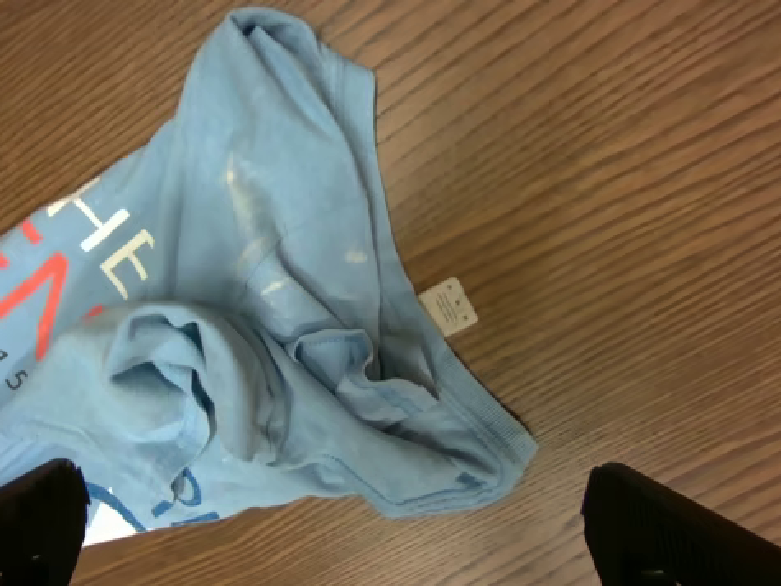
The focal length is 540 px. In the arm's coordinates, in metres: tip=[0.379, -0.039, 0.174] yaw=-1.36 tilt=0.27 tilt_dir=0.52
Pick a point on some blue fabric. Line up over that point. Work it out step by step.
Blue fabric: pixel (260, 386)
Where the gripper would land: (364, 306)
Error right in the image ≈ -0.044 m
Error up in the image ≈ -0.030 m
Image right, in the arm's axes = (cos(yaw), sin(yaw)) = (cos(-1.36), sin(-1.36)) = (0.209, -0.978)
Image up, in the arm's axes = (-sin(yaw), cos(yaw)) = (0.978, 0.209)
Move = error right × image right + error up × image up = -0.044 × (0.209, -0.978) + (-0.030) × (0.978, 0.209) = (-0.039, 0.037) m
New position = tip + move = (0.379, -0.039) + (-0.039, 0.037) = (0.340, -0.002) m
Distance to move = √((-0.039)² + 0.037²) = 0.054 m
Lined up before the move (within 0.02 m)? 0.054 ≥ 0.02, so no
